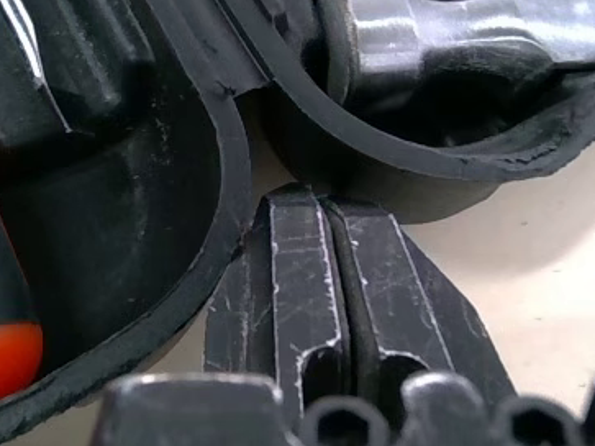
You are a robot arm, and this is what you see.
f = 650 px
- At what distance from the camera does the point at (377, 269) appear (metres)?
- 0.075 m.
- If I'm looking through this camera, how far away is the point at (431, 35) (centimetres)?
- 11.3 cm.
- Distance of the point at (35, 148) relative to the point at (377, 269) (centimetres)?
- 6.0 cm.
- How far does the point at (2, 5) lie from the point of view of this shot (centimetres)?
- 10.6 cm.
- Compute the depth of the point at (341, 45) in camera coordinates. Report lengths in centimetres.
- 10.9 cm.
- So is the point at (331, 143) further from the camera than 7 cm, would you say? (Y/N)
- Y.
